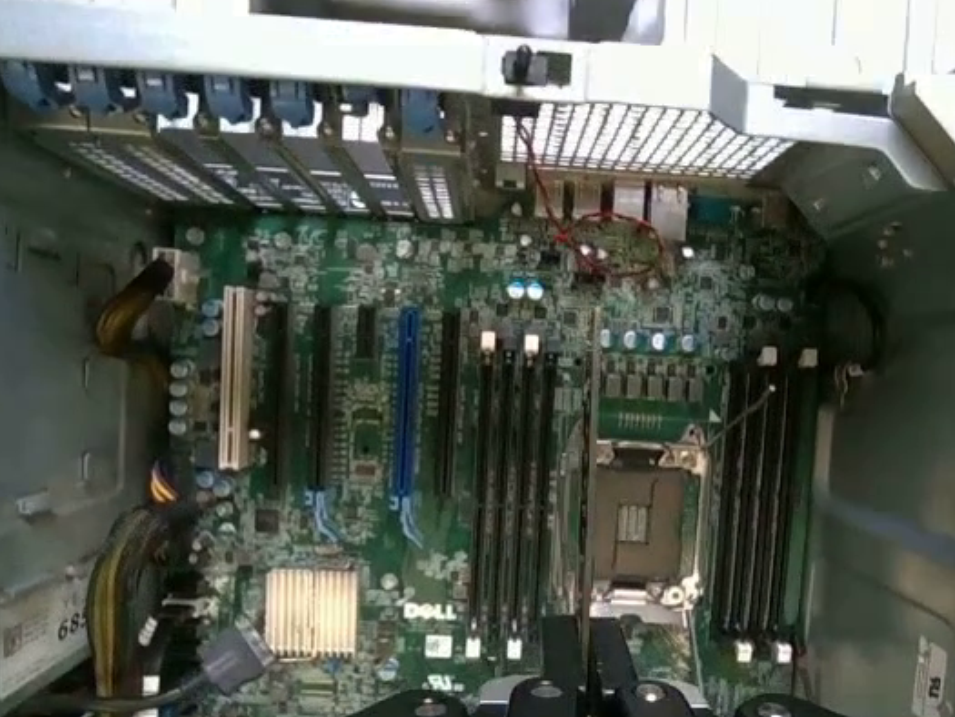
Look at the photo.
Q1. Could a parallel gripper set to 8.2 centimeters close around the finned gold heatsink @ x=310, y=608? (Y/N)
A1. Y.

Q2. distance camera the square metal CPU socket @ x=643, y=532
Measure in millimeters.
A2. 366 millimeters.

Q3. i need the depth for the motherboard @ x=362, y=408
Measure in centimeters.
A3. 35.4 centimeters.

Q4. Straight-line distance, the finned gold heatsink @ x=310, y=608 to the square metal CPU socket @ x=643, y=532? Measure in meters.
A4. 0.172 meters.

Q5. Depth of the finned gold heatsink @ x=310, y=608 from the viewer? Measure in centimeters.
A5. 35.8 centimeters.

